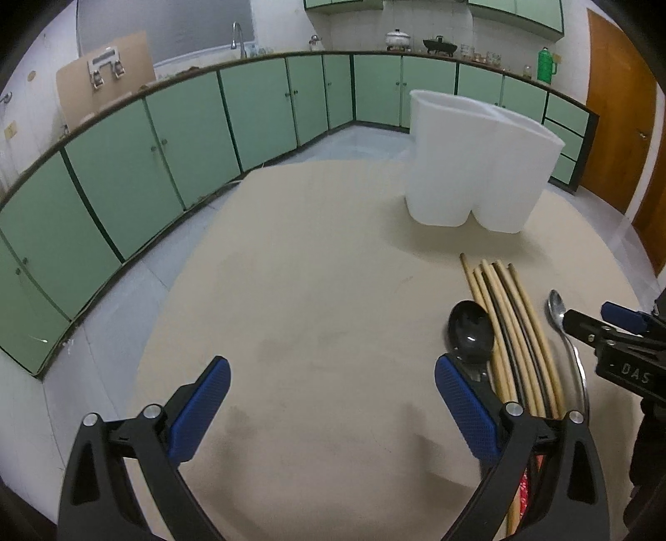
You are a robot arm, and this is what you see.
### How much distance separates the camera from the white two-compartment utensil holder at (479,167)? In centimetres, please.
17.2 cm

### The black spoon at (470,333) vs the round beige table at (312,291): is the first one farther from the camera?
nope

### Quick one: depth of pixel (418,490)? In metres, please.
0.099 m

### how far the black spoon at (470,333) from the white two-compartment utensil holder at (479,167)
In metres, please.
0.136 m

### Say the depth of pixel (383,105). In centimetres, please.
183.0 cm

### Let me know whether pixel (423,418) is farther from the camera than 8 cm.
yep

